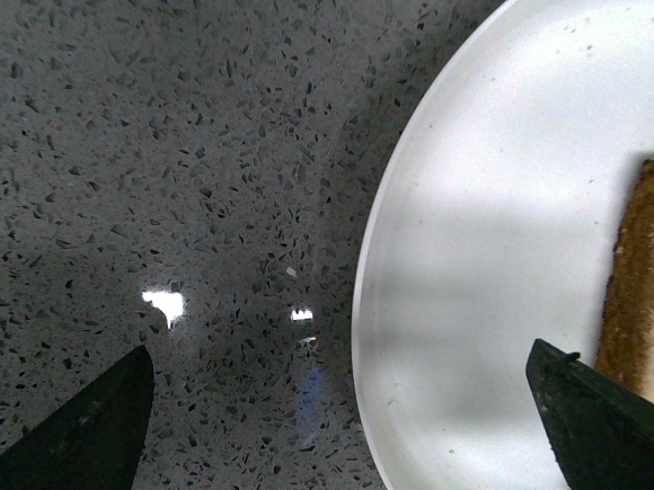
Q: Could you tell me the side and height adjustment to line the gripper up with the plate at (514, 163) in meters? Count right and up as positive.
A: +0.049, +0.033
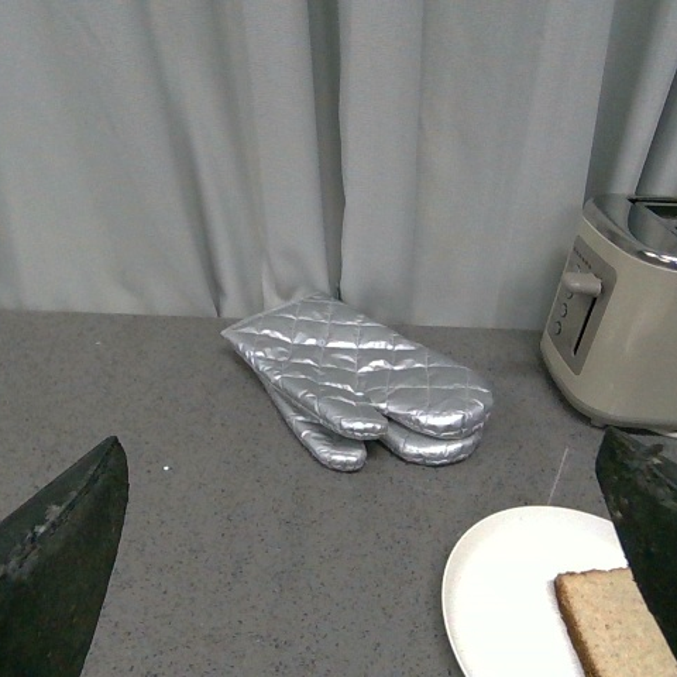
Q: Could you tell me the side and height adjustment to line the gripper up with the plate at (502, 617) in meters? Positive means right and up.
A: +0.123, -0.275
